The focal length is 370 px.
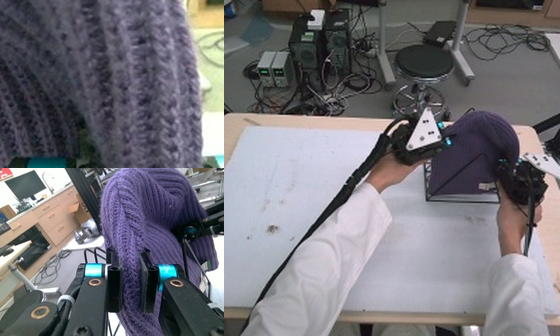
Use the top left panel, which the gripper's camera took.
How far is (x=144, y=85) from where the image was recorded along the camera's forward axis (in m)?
0.071

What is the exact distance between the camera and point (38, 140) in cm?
10.3

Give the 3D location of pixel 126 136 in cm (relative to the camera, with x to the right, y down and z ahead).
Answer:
(0.3, 1.1, 7.4)

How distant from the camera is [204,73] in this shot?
1.986 meters

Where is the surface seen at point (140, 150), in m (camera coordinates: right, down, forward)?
(0.006, 0.013, 0.074)

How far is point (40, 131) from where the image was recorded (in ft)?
0.334

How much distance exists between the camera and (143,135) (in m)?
0.073

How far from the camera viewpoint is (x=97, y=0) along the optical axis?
6.9 cm

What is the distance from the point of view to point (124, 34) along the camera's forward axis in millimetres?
70

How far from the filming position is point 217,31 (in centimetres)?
253.2

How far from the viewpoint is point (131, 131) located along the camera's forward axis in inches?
2.88

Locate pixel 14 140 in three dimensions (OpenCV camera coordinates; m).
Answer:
(-0.028, 0.016, 0.102)
